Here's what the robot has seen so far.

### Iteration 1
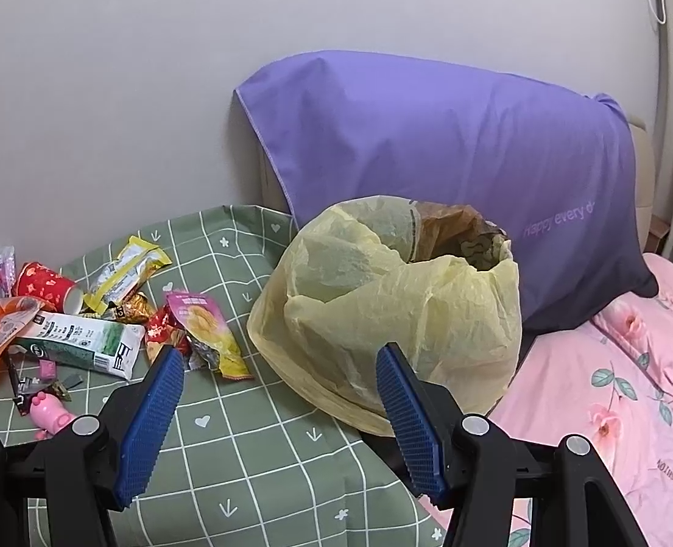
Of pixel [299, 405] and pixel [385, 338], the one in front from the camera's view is pixel [385, 338].
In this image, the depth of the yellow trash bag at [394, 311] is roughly 26.3 cm.
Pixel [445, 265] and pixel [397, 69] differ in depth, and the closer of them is pixel [445, 265].
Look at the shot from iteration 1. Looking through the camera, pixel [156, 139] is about 45.1 cm away.

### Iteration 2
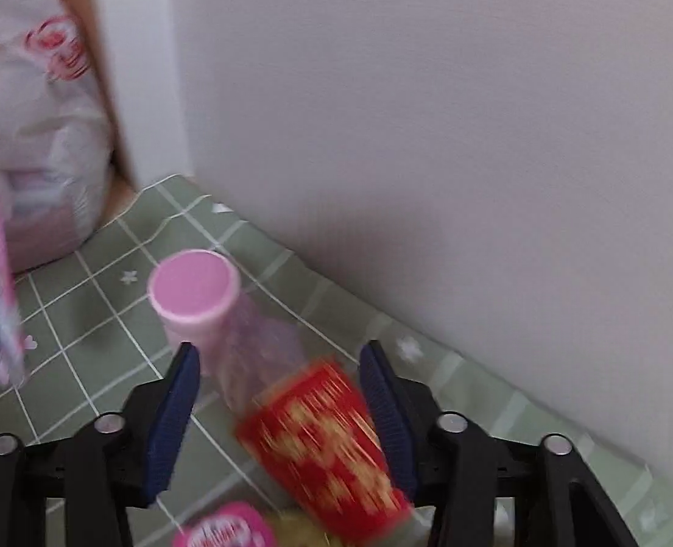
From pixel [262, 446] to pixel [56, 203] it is 21.9 cm.
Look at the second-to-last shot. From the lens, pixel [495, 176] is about 54.8 cm away.
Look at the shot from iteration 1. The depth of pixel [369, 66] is 48.0 cm.
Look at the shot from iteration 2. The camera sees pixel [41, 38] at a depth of 17.2 cm.
